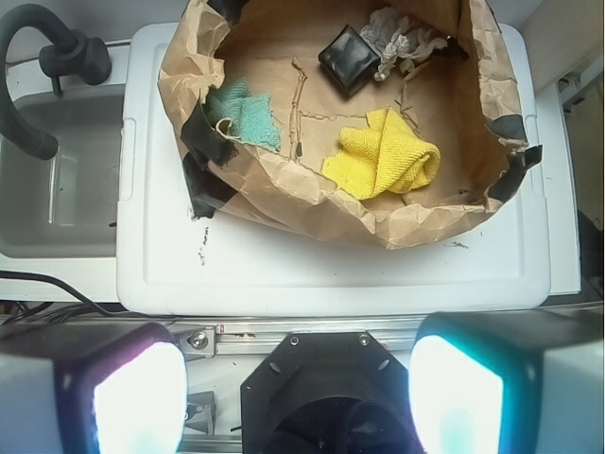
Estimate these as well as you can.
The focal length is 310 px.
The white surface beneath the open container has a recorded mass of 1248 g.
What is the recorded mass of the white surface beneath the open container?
1248 g
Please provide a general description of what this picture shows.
The picture shows an overhead view of an open brown paper bag, patched with black tape and containing a yellow cloth, a teal cloth, twigs, a shiny black square object and some crumpled pale material, resting on a white surface beside a grey sink.
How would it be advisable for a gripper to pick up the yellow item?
Pinch a raised fold and lift gently.
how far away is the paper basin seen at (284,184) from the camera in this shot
181mm
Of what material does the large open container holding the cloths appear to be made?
It appears to be made of brown paper.
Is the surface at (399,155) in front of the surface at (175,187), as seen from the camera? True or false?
true
